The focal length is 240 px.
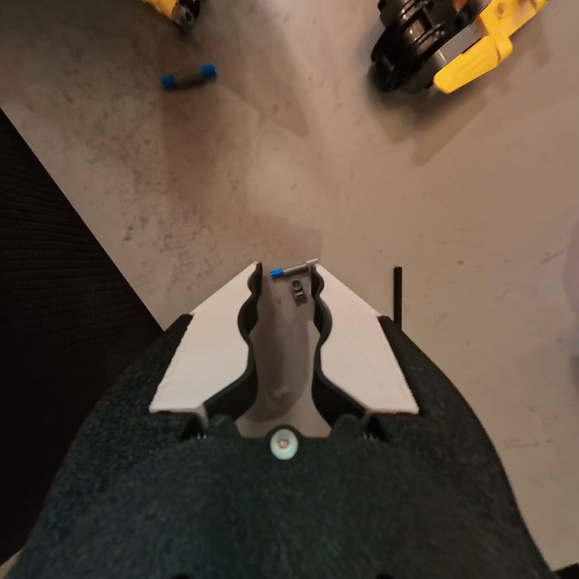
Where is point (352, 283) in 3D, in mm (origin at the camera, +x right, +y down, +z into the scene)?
(43, -4, 166)

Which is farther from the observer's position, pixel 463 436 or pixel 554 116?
pixel 554 116

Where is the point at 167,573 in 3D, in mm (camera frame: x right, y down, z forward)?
(-18, 43, 37)

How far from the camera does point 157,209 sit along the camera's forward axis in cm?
15.8

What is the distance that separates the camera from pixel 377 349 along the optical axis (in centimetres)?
8.0

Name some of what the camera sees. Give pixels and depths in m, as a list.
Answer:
- blue-tipped pin (289, 270): 0.161 m

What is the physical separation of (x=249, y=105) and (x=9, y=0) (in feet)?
0.47

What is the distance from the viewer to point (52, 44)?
140mm

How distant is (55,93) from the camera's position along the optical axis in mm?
145

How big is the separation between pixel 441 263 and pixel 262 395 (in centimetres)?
15.7

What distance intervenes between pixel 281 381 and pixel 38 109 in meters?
0.23

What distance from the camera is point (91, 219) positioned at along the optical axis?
0.526 feet

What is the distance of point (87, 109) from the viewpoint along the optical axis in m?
0.15

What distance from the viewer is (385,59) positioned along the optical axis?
0.12 m

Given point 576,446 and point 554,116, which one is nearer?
point 554,116

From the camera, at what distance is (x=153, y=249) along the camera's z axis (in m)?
0.16

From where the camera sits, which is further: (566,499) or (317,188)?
(566,499)

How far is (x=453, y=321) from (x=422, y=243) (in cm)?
6.0
